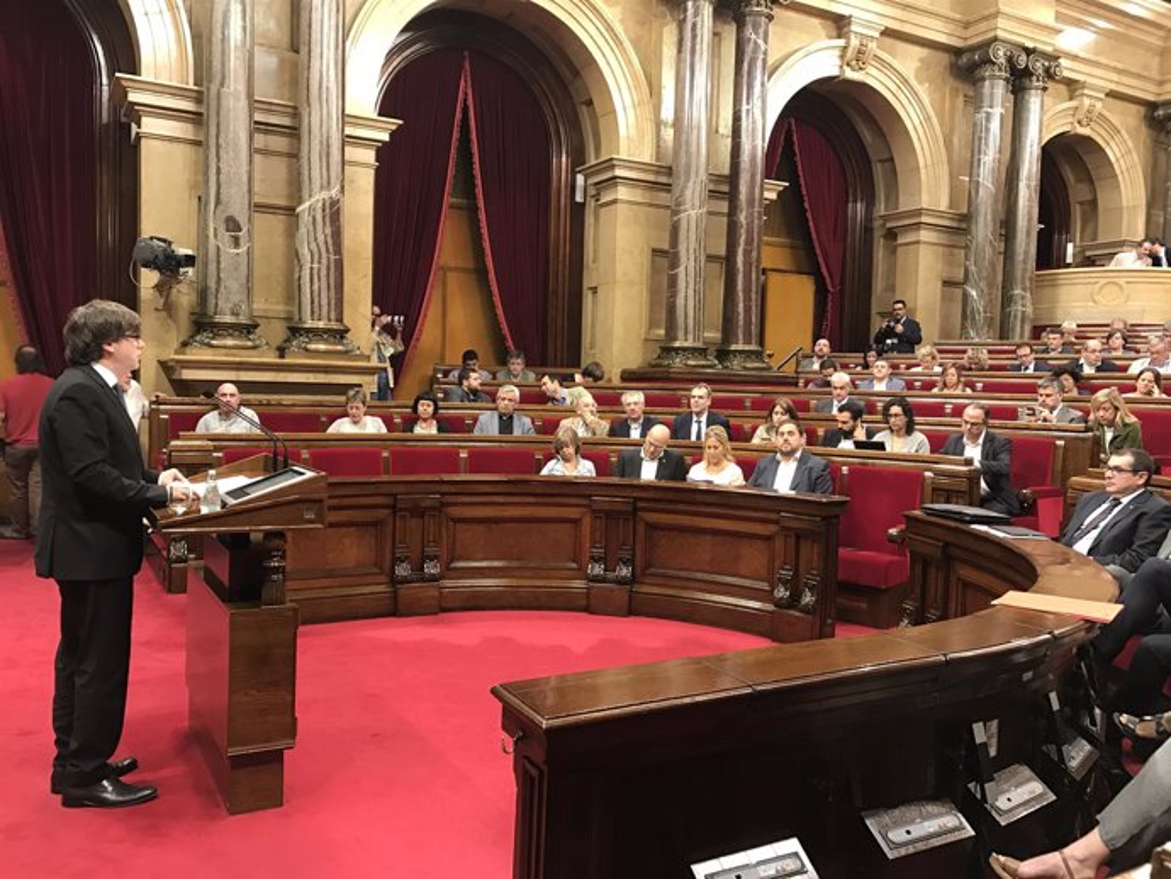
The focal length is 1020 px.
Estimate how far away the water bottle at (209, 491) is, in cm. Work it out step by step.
Edges: (210, 470), (210, 513)
Actual size ~ 11.6 cm
Size in pixels = 513 - 470 = 43 px
Distance from the camera = focal length * actual size / size in pixels = 1020 * 11.6 / 43 = 275.2 cm
